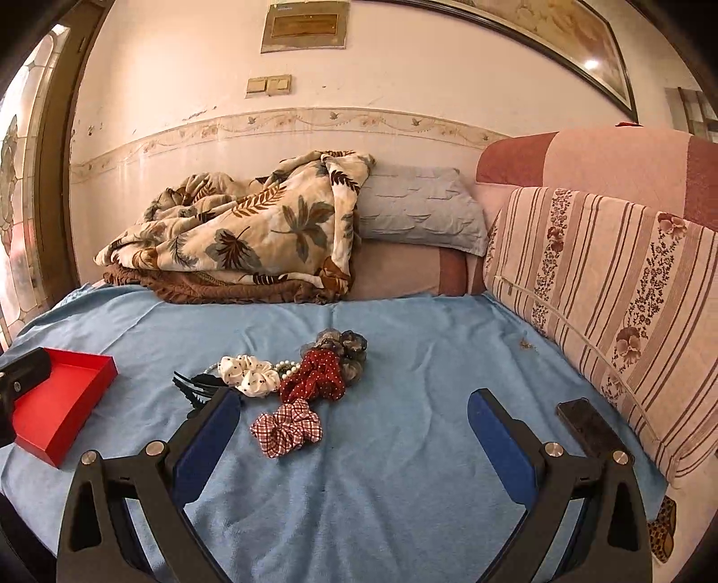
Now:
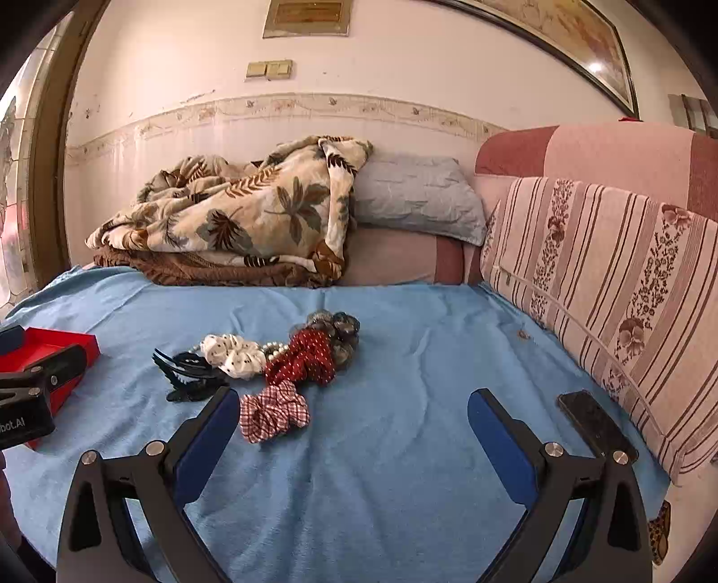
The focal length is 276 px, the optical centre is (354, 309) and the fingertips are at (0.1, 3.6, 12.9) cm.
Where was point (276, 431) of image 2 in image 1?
[292, 446]
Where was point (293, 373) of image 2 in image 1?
[305, 392]
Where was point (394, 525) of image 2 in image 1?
[401, 529]
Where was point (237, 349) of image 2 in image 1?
[252, 370]
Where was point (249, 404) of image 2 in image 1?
[266, 422]
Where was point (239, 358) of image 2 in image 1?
[255, 378]
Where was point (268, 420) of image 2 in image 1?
[285, 437]
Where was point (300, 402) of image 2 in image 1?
[313, 419]
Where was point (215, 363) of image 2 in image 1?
[231, 383]
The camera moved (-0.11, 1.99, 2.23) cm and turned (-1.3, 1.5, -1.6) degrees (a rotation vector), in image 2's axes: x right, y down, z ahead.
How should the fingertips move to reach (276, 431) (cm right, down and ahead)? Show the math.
In image 1: (292, 446)
Lens distortion: too large to triangulate
Depth by eye ~ 24.4 cm
Right of the camera ~ -7.6 cm
Down from the camera ~ 11.9 cm
From the fingertips = (right, down, depth) - fingertips = (-7.6, 11.9, 24.4) - (0.1, 3.6, 12.9) = (-7.7, 8.3, 11.5) cm
Between the fingers? no
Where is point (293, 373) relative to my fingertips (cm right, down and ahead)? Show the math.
In image 1: (305, 392)
Lens distortion: too large to triangulate
Depth by eye ~ 31.1 cm
Right of the camera ~ -7.1 cm
Down from the camera ~ 7.5 cm
From the fingertips = (right, down, depth) - fingertips = (-7.1, 7.5, 31.1) - (0.1, 3.6, 12.9) = (-7.2, 3.9, 18.2) cm
Between the fingers? no
